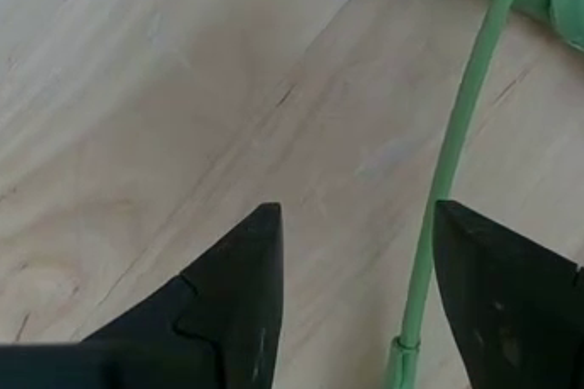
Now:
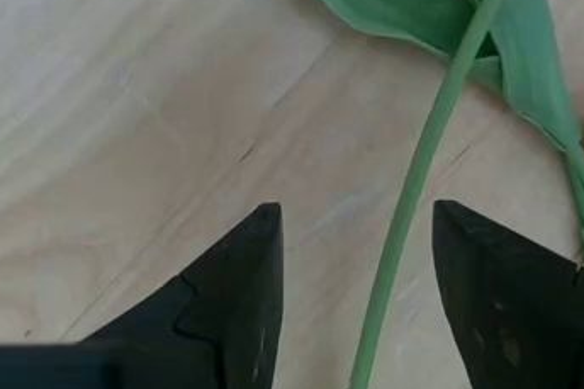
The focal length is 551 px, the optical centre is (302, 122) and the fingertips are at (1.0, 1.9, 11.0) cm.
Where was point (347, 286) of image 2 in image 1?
[393, 233]
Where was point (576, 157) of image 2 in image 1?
out of view
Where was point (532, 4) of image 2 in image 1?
out of view
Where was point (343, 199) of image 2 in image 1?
[386, 142]
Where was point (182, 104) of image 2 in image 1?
[212, 52]
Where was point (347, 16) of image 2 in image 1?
out of view
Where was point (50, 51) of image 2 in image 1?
[74, 3]
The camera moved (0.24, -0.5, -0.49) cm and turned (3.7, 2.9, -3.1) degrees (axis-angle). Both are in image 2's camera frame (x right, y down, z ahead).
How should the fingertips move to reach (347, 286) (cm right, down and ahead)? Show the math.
Match in image 1: (393, 233)
Lens distortion: small
Without the rotation = (393, 233) rotated by (-3.7, -2.9, 3.1) degrees = (359, 274)
Parallax in x = 359 - 347 = 12 px
Pixels from centre = 359 - 302 = 57 px
Depth = (focal length * move right - pixels from centre * move ahead) / parallax = (551 * 0.24 - 57 * (-0.49)) / 12 = (132.24 - (-27.93)) / 12 = 160.17 / 12 = 13.3 cm
Right of the camera = (x - centre x) * depth / focal length = (347 - 302) * 13.3 / 551 = 1.1 cm
Down from the camera = (y - centre y) * depth / focal length = (286 - 122) * 13.3 / 551 = 4.0 cm
Offset = (right, down, depth) - fingertips = (1.1, 4.0, 13.3) - (1.0, 1.9, 11.0) = (0.1, 2.1, 2.3) cm
Between the fingers? no
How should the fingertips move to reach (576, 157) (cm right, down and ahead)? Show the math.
Match in image 1: out of view, so can't triangulate
Depth by eye: about 14.2 cm
Right of the camera = (x - centre x) * depth / focal length = (576 - 302) * 14.2 / 551 = 7.1 cm
Down from the camera = (y - centre y) * depth / focal length = (157 - 122) * 14.2 / 551 = 0.9 cm
Offset = (right, down, depth) - fingertips = (7.1, 0.9, 14.2) - (1.0, 1.9, 11.0) = (6.1, -1.0, 3.2) cm
Between the fingers? no
